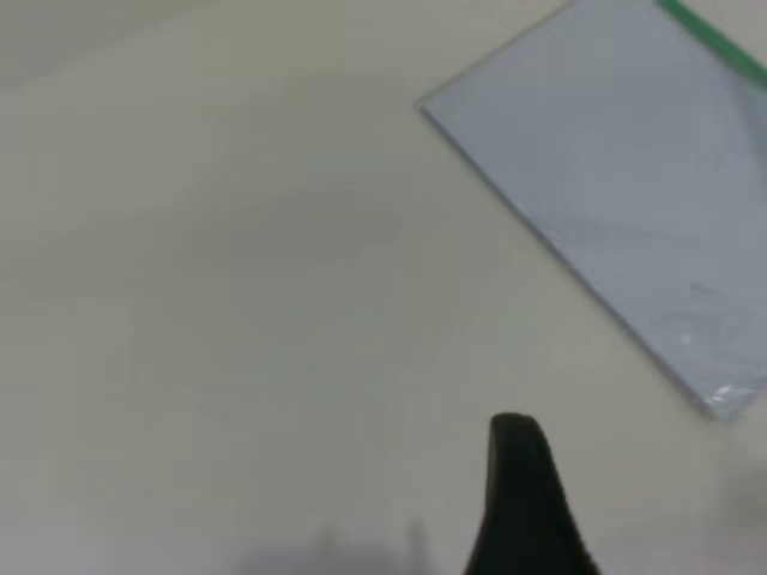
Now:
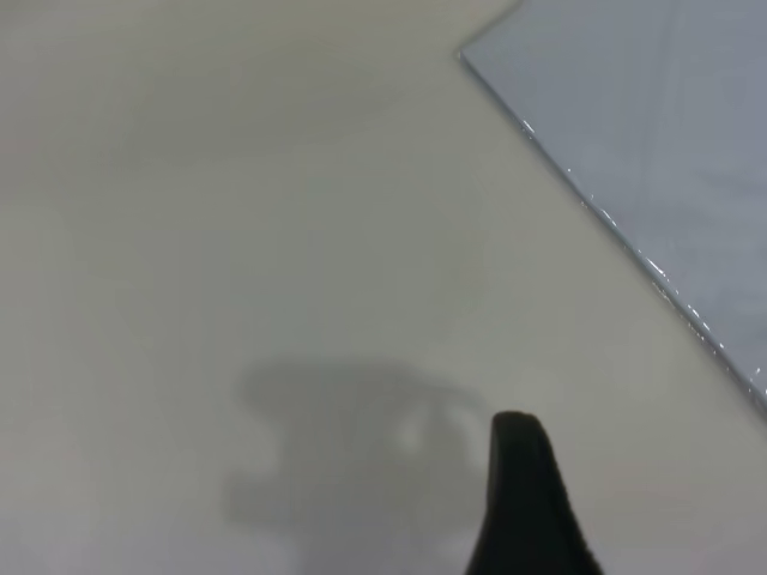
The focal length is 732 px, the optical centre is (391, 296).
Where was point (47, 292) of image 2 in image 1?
[71, 266]
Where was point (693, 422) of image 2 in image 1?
[610, 394]
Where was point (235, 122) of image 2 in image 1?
[240, 143]
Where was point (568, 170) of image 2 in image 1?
[509, 190]
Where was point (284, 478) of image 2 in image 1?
[258, 426]
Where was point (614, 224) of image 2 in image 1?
[546, 233]
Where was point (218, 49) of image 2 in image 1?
[231, 88]
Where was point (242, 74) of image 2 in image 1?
[249, 108]
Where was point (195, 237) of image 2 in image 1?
[199, 229]
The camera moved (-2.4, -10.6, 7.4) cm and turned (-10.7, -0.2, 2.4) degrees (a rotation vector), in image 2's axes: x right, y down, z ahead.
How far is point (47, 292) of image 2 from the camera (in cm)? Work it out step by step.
Same point in image 1: (71, 266)
Lens distortion: small
Without the rotation = (71, 266) rotated by (10.7, 0.2, -2.4) degrees = (63, 140)
Parallax in y = 140 - 292 = -152 px
Pixels from centre = 140 - 296 = -156 px
Depth = (focal length × move down - pixels from centre × move ahead) / parallax = (732 × (-10.6) - (-156) × 7.4) / (-152) = (-7759.2 - (-1154.4)) / (-152) = -6604.8 / (-152) = 43.5 cm
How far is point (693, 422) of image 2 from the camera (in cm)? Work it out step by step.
Same point in image 1: (610, 394)
Lens distortion: small
Without the rotation = (610, 394) rotated by (10.7, 0.2, -2.4) degrees = (612, 247)
Parallax in y = 247 - 422 = -175 px
Pixels from centre = 247 - 296 = -49 px
Depth = (focal length × move down - pixels from centre × move ahead) / parallax = (732 × (-10.6) - (-49) × 7.4) / (-175) = (-7759.2 - (-362.6)) / (-175) = -7396.6 / (-175) = 42.3 cm
